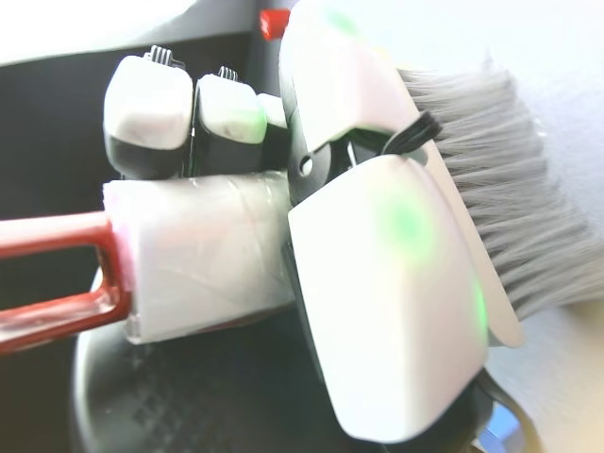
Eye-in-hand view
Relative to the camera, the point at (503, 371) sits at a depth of 9.2 in.
